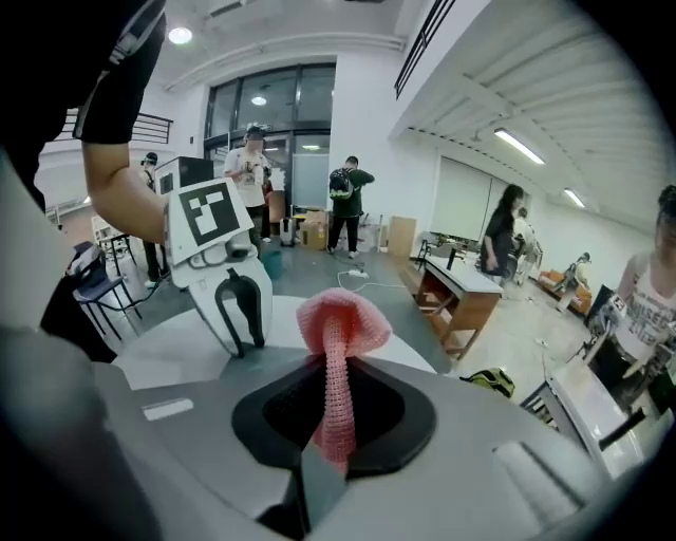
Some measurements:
Question: Tell me the distance between the camera and point (298, 338). Measure in meters. Answer in a sentence.
Answer: It's about 0.23 m away.

Question: Camera-to-point (428, 309) range? Measure in meters. Tell me briefly.
Answer: About 1.70 m.

Question: the depth at point (310, 212)? Measure in meters. Tell me briefly.
Answer: 3.09 m.

Question: Distance from point (298, 338) to point (305, 232)? Measure in meters. Answer in a sentence.
Answer: It's about 2.98 m.

Question: How far does point (438, 141) sit from point (289, 223)? Measure in meters. Tell me briefly.
Answer: Around 3.93 m, point to point.

Question: How far would I have to move to get from point (321, 165) to point (310, 212) in a straight line? Measure in meters. Answer in a sentence.
Answer: It comes to 1.32 m.

Question: Depth to point (321, 165), please. Measure in meters. Answer in a sentence.
Answer: Its depth is about 3.29 m.

